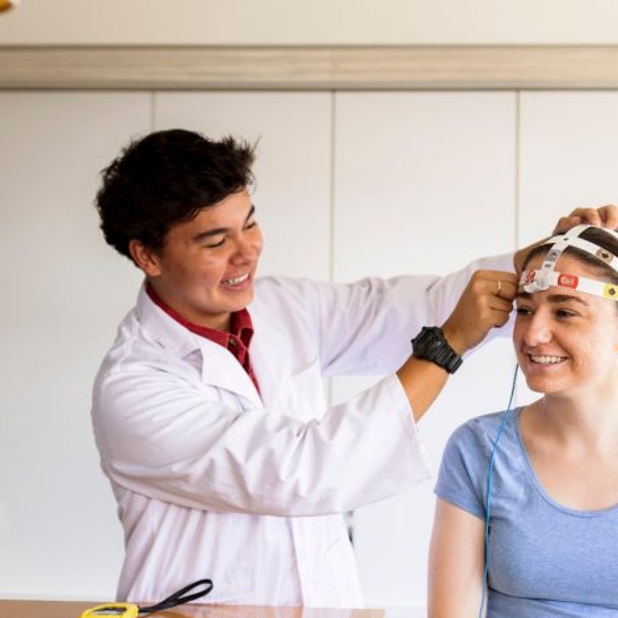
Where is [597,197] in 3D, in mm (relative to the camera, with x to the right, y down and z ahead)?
(840, -325, 3351)

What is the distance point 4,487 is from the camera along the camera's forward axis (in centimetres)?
357

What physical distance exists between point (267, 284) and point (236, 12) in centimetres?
129

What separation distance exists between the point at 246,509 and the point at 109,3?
205 cm

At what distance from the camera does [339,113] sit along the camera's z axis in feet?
11.3

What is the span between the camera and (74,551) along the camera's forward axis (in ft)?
11.6

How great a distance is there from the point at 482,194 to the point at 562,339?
5.08 ft

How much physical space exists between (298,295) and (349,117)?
1.15 m

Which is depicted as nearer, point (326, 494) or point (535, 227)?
point (326, 494)

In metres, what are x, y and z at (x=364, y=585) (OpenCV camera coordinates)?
(0.16, 0.82, 3.42)

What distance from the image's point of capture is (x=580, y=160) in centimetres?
337

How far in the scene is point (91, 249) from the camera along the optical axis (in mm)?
3557

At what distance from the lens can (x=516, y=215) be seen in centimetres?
339

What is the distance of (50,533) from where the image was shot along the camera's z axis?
3548 millimetres

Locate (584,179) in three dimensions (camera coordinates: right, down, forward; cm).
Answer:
(80, -38, 337)

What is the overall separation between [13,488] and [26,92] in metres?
1.20

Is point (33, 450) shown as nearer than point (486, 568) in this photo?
No

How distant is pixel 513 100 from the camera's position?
3.40 metres

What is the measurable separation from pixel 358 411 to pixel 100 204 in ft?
2.41

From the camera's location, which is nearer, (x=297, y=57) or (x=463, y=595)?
(x=463, y=595)

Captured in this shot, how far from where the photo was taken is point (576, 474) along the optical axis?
1.93 metres
